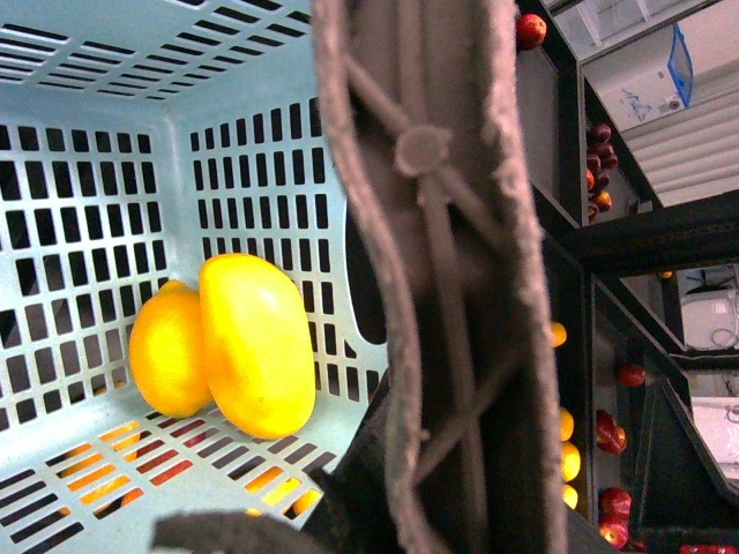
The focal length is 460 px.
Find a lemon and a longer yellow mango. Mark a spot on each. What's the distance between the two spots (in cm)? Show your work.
Lemon: at (165, 346), depth ≈ 27.1 cm
Longer yellow mango: at (258, 351), depth ≈ 25.8 cm
Gap in the image plane ≈ 5.8 cm
Depth gap = 27.1 - 25.8 = 1.3 cm
Distance = √(gap in the image plane² + depth gap²) = √(5.8² + 1.3²) = 5.9 cm
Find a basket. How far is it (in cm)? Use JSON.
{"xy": [163, 144], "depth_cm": 31.4}
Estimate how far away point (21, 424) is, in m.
0.265
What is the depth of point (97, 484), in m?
0.240
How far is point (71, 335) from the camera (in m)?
0.278
